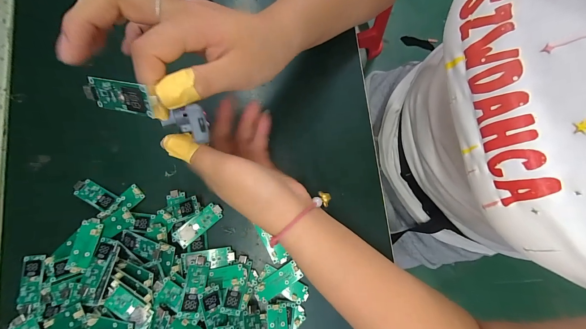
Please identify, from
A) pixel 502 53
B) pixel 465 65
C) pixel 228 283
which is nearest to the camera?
pixel 502 53

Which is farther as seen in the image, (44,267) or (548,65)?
(44,267)

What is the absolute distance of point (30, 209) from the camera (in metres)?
0.279

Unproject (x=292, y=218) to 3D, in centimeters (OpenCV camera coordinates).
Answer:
(0.0, 3.9, 19.4)

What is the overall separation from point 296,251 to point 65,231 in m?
0.242

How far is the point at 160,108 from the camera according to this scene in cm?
16.0

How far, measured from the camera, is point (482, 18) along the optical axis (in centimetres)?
17.3

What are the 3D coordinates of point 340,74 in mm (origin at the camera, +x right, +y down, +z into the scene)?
(53, -101, 303)

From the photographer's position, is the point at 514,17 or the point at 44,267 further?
the point at 44,267

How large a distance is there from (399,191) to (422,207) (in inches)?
1.42

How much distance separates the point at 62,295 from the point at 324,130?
30.7 centimetres

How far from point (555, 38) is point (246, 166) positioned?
7.73 inches

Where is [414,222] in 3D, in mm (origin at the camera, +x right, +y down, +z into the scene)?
(178, 85, 396)

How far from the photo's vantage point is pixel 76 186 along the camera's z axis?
27.7cm

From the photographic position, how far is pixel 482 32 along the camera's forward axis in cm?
17.3

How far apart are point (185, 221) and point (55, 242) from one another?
0.133m

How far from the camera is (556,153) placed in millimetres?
146

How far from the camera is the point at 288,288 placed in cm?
26.6

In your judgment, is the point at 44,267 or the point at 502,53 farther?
the point at 44,267

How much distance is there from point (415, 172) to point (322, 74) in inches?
6.72

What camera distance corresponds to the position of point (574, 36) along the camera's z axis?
0.466 feet

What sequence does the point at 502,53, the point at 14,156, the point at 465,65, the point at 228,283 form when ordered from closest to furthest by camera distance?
the point at 502,53
the point at 465,65
the point at 228,283
the point at 14,156

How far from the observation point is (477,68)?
17.8 cm
